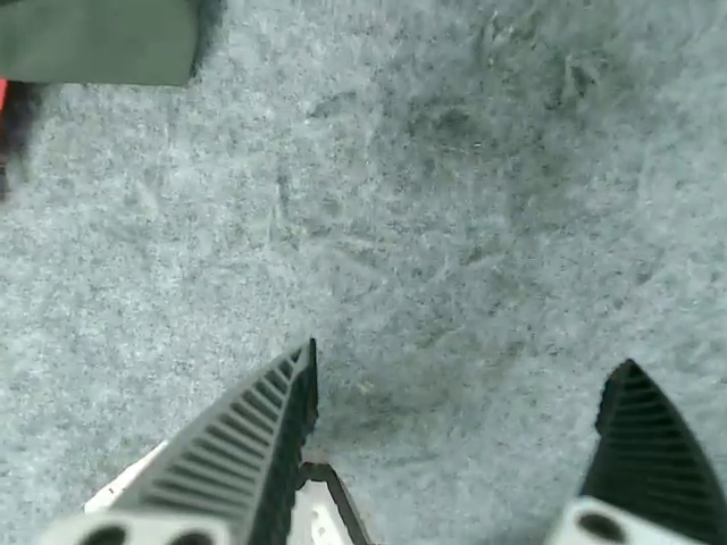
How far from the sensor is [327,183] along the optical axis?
0.622 ft

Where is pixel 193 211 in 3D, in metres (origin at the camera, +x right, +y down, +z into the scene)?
(-0.062, -0.023, 0.190)

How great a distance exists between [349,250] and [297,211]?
0.025 meters

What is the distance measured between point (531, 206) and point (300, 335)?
0.105 m

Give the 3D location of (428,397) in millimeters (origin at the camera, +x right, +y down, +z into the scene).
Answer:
(30, 55, 230)

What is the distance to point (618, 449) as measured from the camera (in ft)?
0.294

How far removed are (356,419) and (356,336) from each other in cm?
4.3

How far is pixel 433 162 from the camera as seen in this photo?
19.0 cm

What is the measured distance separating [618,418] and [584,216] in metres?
0.121

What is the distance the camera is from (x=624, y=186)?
0.644 feet

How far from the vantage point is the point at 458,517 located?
0.852 ft

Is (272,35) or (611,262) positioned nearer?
(272,35)

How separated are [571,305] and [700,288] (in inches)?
2.11

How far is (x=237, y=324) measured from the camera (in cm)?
20.7

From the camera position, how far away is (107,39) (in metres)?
0.146

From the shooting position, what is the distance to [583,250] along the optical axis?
0.674 feet

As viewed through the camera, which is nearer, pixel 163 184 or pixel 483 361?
pixel 163 184

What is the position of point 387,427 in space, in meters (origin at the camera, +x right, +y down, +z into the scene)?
(0.012, 0.070, 0.235)

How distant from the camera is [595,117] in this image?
0.187m

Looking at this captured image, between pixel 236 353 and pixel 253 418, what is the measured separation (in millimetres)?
118

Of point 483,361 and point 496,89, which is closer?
point 496,89
